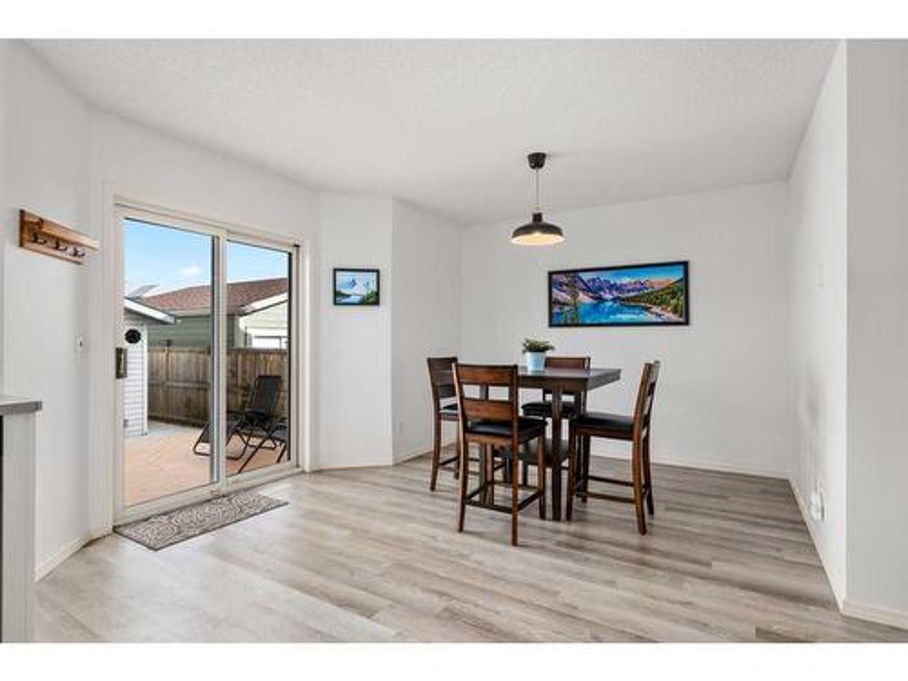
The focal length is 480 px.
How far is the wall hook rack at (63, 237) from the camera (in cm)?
227.1
